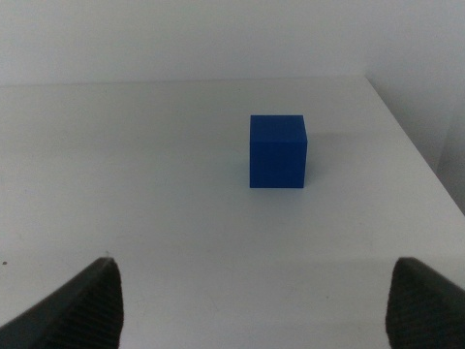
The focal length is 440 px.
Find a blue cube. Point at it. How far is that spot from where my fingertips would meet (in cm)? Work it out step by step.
Where the fingertips would meet: at (253, 295), depth ≈ 11.9 cm
Blue cube: at (278, 139), depth ≈ 36.8 cm
Forward = object depth - fingertip depth = 36.8 - 11.9 = 24.9 cm
Right of the fingertips ≈ 3.7 cm
Down from the fingertips ≈ -6.4 cm
Total distance = sqrt(forward^2 + right^2 + down^2) = sqrt(24.9^2 + 3.7^2 + (-6.4)^2) = 26.0 cm
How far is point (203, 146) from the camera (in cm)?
45.9
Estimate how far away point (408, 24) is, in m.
0.573
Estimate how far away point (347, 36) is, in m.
0.579
